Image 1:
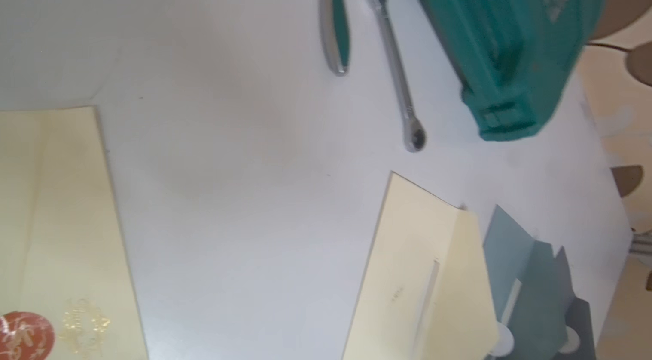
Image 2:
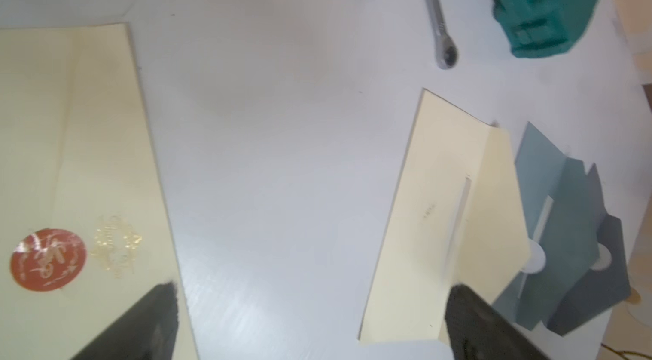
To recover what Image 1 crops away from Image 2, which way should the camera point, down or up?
Down.
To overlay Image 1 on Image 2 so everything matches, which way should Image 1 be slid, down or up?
Up.
